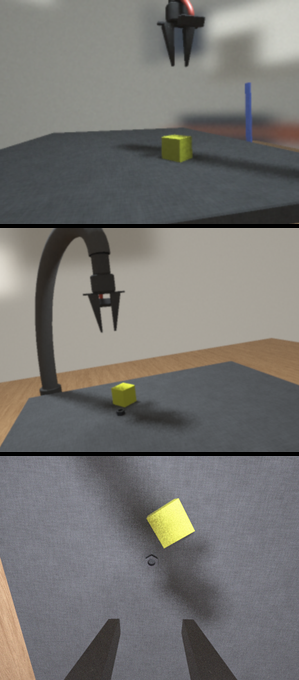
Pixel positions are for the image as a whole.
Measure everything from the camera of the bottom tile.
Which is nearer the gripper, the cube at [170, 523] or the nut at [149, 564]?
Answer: the cube
